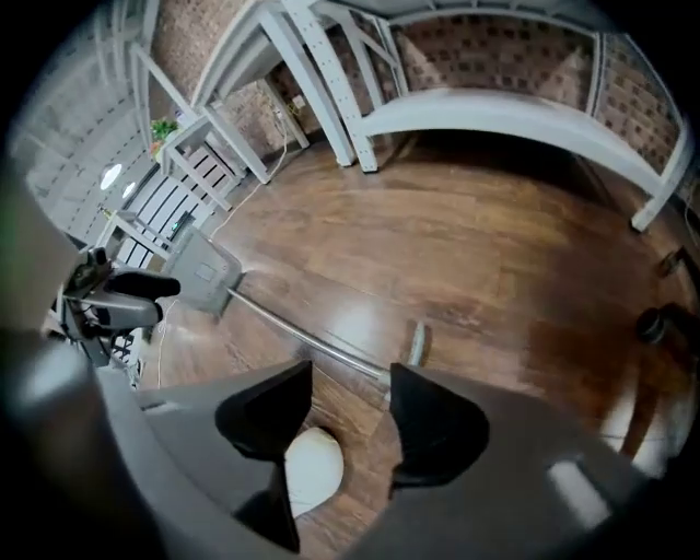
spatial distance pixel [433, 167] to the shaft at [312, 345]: 60.1 centimetres
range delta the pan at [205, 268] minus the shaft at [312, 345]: 13.2 centimetres
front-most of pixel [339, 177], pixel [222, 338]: pixel [222, 338]
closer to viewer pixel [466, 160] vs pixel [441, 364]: pixel [441, 364]
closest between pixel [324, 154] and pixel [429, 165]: pixel [429, 165]
